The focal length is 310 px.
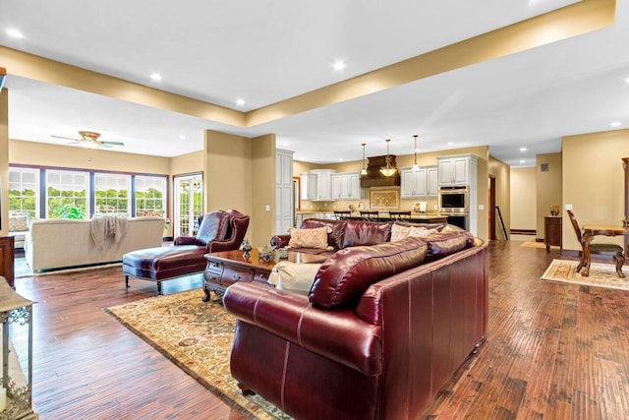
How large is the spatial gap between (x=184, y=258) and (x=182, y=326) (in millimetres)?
1378

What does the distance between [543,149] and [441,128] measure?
4342 millimetres

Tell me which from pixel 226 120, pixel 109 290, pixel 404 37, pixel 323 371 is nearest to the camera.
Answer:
pixel 323 371

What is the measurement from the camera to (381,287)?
4.19 ft

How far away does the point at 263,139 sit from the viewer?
677 centimetres

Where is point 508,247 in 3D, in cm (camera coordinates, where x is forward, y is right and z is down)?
(821, 514, 99)

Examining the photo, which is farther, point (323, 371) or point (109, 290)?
point (109, 290)

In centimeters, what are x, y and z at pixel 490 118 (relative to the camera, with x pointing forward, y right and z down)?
(551, 313, -162)

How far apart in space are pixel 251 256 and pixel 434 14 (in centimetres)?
306

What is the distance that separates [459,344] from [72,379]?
2560 mm

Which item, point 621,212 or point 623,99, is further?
point 621,212

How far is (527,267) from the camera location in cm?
567

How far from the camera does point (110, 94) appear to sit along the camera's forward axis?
14.4 ft

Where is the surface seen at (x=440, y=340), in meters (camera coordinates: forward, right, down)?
(1.74, 0.71, 0.73)

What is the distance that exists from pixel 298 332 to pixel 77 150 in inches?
378

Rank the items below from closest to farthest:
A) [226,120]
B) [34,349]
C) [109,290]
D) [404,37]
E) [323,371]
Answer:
[323,371] < [34,349] < [404,37] < [109,290] < [226,120]

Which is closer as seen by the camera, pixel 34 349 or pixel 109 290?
pixel 34 349

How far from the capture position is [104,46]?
11.6ft

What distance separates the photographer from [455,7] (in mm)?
2812

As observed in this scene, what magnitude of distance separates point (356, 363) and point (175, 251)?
3.66m

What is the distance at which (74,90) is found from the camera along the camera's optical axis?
4109mm

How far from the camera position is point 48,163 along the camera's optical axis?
7.92 meters

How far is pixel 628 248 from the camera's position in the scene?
5742 millimetres
